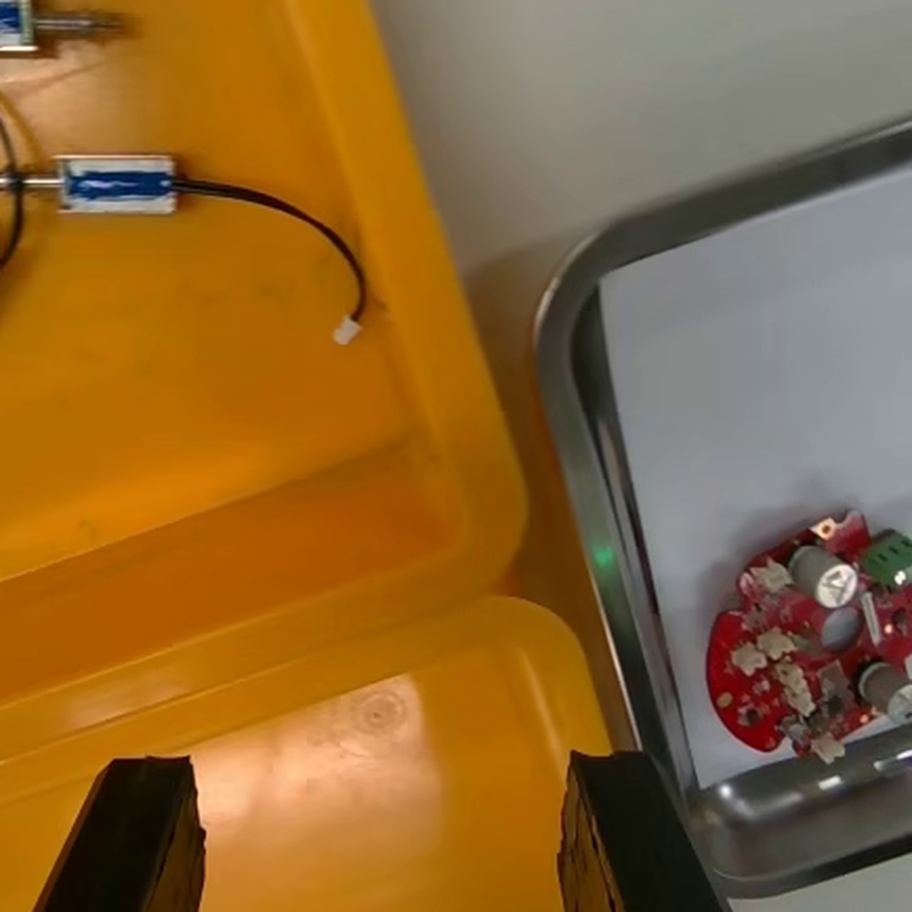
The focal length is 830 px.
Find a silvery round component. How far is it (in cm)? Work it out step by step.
Pixel: (822, 576)
Edges: (811, 597), (836, 555)
Size in pixels = √((836 − 811)² + (597 − 555)²) = 49 px
True size ≈ 1.6 cm
Distance = focal length × true size ÷ size in pixels = 830 × 1.6 ÷ 49 = 27.1 cm
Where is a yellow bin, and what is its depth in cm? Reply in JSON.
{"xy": [143, 484], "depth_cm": 26.0}
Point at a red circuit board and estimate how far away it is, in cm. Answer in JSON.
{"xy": [780, 660], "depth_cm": 28.6}
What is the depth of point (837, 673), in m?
0.297
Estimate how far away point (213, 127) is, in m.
0.230
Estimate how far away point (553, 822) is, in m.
0.317
